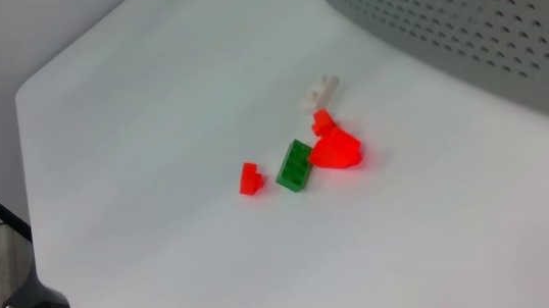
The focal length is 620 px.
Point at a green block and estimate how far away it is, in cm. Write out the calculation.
Location: (296, 168)
Edge pixels: (283, 160), (309, 171)
Apparent size = sqrt((309 - 283)**2 + (171 - 160)**2) = 28 px
Actual size ~ 1.8 cm
Depth = focal length * actual size / apparent size = 620 * 1.8 / 28 = 39.9 cm
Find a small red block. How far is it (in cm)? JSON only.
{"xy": [322, 125], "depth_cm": 41.0}
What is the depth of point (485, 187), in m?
0.328
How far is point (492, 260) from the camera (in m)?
0.299
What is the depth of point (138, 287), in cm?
42.5
